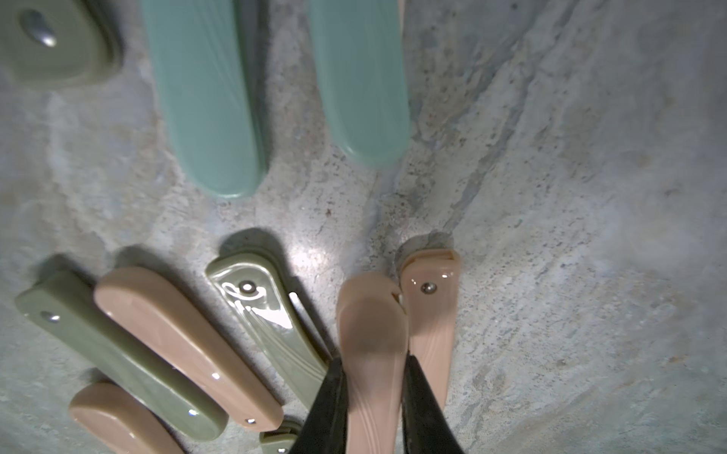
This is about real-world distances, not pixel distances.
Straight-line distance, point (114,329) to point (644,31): 19 centimetres.
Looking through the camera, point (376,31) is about 6 centimetres away.
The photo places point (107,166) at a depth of 7 centimetres.
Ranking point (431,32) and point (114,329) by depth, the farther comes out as point (114,329).
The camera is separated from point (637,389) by 16 centimetres.
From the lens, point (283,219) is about 9 centimetres away.
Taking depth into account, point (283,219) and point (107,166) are 5 centimetres apart.
